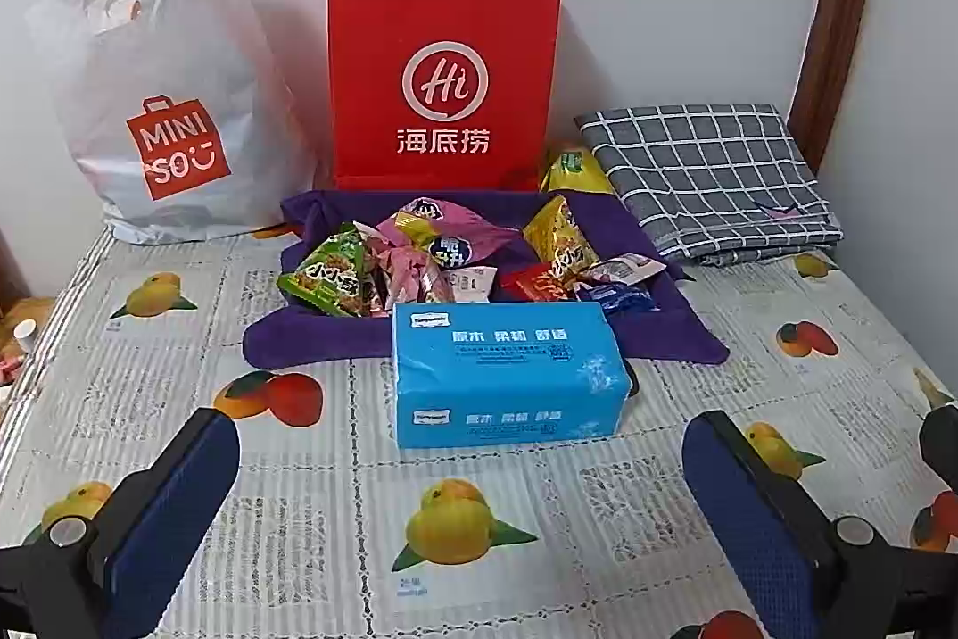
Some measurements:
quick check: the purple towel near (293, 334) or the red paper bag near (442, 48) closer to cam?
purple towel

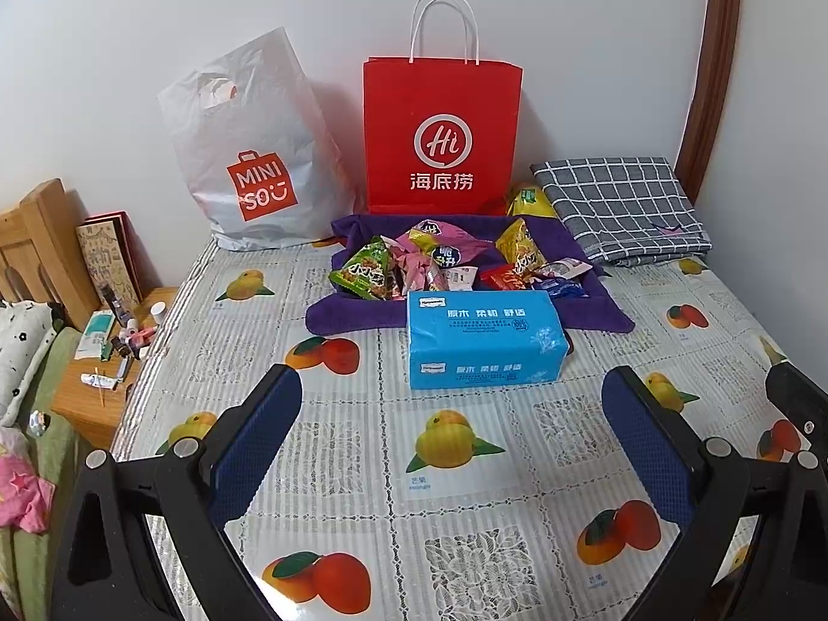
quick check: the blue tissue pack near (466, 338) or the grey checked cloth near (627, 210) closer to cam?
blue tissue pack

